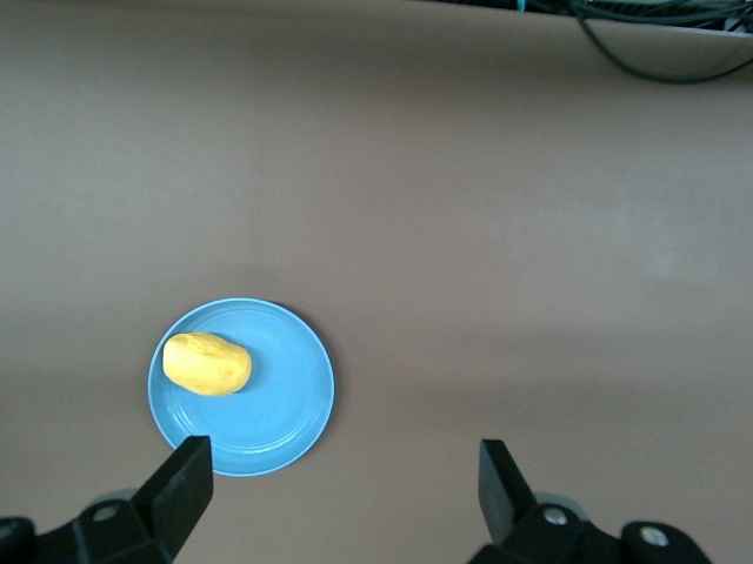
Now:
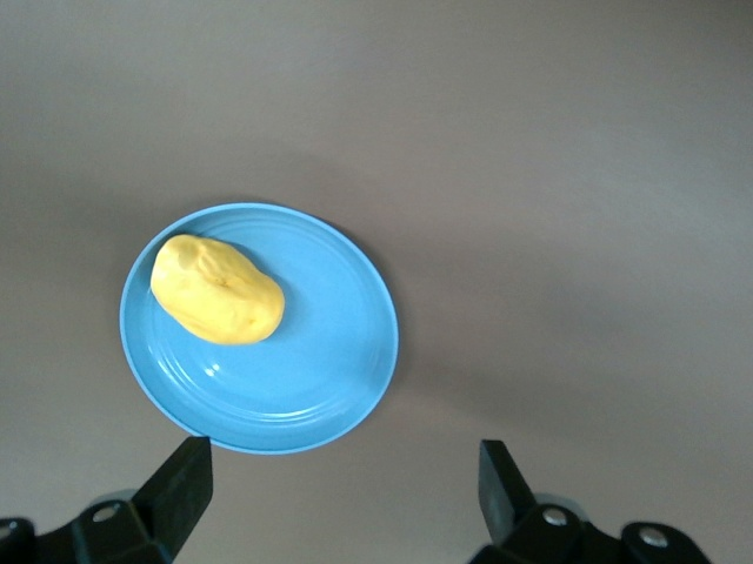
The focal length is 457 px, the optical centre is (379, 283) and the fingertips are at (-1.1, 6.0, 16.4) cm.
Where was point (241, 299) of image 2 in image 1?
[220, 359]
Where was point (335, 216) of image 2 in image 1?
[271, 297]
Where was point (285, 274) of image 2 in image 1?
[249, 342]
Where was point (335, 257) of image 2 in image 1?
[280, 323]
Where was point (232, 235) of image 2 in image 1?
[208, 326]
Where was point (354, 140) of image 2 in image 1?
[269, 248]
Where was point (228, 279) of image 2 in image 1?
[209, 349]
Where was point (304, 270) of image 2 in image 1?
[260, 337]
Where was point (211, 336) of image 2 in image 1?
[206, 390]
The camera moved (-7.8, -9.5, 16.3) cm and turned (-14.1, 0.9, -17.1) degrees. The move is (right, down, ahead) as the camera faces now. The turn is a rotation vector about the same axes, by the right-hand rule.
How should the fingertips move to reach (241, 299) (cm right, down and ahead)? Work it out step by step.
In image 1: (220, 359)
Lens distortion: small
With the camera's turn undone = (220, 359) rotated by (14.1, -0.9, 17.1) degrees = (213, 196)
Shift in y = 196 − 299 = -103 px
Pixels from centre = 196 − 283 = -87 px
Depth = (focal length × move down − pixels from centre × move ahead) / shift = (457 × (-9.5) − (-87) × 16.3) / (-103) = (-4341.5 − (-1418.1)) / (-103) = -2923.4 / (-103) = 28.4 cm
Right of the camera = (x − centre x) × depth / focal length = (241 − 379) × 28.4 / 457 = -8.6 cm
Down from the camera = (y − centre y) × depth / focal length = (299 − 283) × 28.4 / 457 = 1.0 cm
Offset = (right, down, depth) − fingertips = (-8.6, 1.0, 28.4) − (-1.1, 6.0, 16.4) = (-7.5, -5.0, 12.0) cm
If I closed now, would that point be between the fingertips? no
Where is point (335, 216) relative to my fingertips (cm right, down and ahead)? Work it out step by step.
In image 1: (271, 297)
Lens distortion: small
With the camera's turn undone = (271, 297) rotated by (14.1, -0.9, 17.1) degrees = (278, 149)
Shift in y = 149 − 216 = -67 px
Pixels from centre = 149 − 283 = -134 px
Depth = (focal length × move down − pixels from centre × move ahead) / shift = (457 × (-9.5) − (-134) × 16.3) / (-67) = (-4341.5 − (-2184.2)) / (-67) = -2157.3 / (-67) = 32.2 cm
Right of the camera = (x − centre x) × depth / focal length = (335 − 379) × 32.2 / 457 = -3.1 cm
Down from the camera = (y − centre y) × depth / focal length = (216 − 283) × 32.2 / 457 = -4.7 cm
Offset = (right, down, depth) − fingertips = (-3.1, -4.7, 32.2) − (-1.1, 6.0, 16.4) = (-2.0, -10.7, 15.8) cm
If I closed now, would that point be between the fingertips? no
